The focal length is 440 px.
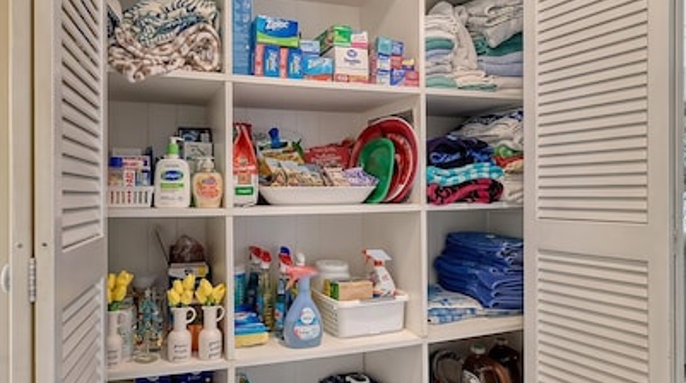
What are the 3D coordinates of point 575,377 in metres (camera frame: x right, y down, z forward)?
(0.65, 0.53, 1.34)

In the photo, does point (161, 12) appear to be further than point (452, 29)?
No

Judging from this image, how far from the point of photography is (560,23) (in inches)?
54.1

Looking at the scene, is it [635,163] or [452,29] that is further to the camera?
[452,29]

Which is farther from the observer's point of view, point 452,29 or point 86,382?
point 452,29

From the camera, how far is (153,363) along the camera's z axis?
1131 mm

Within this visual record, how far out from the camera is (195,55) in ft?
3.78

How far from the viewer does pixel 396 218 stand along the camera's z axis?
60.1 inches

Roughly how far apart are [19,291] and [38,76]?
31cm

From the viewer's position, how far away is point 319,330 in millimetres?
1315

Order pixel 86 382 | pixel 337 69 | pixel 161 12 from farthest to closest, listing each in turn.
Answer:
pixel 337 69, pixel 161 12, pixel 86 382

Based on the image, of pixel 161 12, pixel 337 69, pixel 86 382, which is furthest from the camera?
pixel 337 69

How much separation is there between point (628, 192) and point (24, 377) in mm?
1349

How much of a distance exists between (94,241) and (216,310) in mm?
428

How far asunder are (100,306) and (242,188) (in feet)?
1.54

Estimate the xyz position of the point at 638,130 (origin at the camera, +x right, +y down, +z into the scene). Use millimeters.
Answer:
(727, -152, 1193)

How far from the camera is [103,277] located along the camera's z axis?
3.23 ft

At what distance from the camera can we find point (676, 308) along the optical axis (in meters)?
1.16

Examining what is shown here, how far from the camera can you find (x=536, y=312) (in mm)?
1466

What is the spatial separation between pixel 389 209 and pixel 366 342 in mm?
409

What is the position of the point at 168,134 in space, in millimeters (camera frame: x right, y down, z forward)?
(-589, -192, 1431)

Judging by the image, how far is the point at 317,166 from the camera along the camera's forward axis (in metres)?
1.47

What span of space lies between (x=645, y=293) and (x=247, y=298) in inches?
43.4
